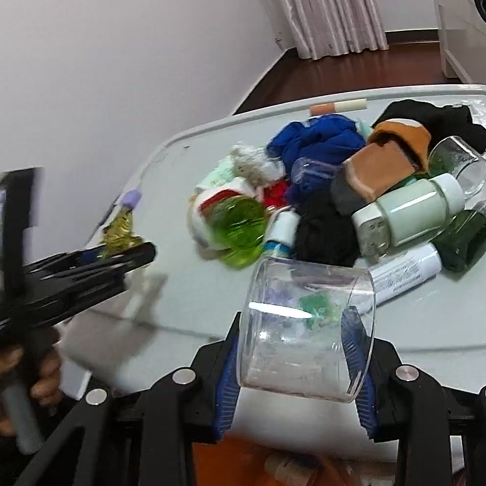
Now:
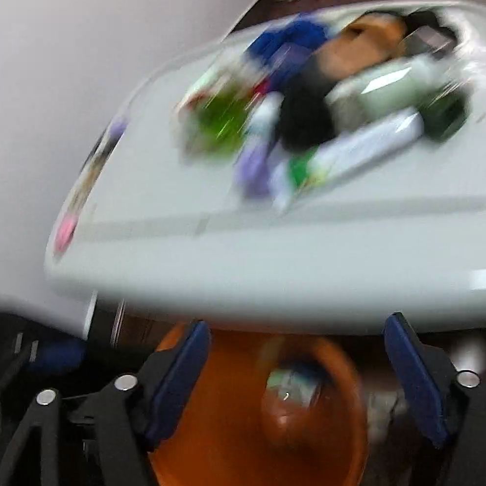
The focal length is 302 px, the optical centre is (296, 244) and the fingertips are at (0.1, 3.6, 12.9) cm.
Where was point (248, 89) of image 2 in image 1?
[267, 196]
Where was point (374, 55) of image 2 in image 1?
[402, 171]
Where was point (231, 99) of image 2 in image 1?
[248, 212]
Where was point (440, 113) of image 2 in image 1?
[466, 241]
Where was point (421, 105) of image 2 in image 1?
[447, 229]
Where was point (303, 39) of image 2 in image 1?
[329, 142]
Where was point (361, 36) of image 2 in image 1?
[390, 147]
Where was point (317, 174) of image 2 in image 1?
[336, 308]
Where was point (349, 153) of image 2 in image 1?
[371, 288]
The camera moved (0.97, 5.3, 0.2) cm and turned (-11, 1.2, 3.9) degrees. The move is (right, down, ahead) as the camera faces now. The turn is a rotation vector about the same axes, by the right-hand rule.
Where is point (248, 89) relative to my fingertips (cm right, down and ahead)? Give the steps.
Same point in image 1: (267, 196)
Lens distortion: too large to triangulate
Depth by eye ≈ 26.4 cm
Right of the camera ≈ -4.7 cm
Down from the camera ≈ -15.1 cm
Offset = (right, down, depth) − fingertips = (-4.7, -15.1, 26.4) − (0.1, 3.6, 12.9) = (-4.8, -18.7, 13.5) cm
Would closing now pinch that exact spot? no
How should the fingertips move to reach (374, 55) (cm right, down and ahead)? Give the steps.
Same point in image 1: (402, 171)
Lens distortion: too large to triangulate
Depth by eye ≈ 21.7 cm
Right of the camera ≈ 6.7 cm
Down from the camera ≈ -16.3 cm
Offset = (right, down, depth) − fingertips = (6.7, -16.3, 21.7) − (0.1, 3.6, 12.9) = (6.6, -19.9, 8.8) cm
Would closing now pinch that exact spot? no
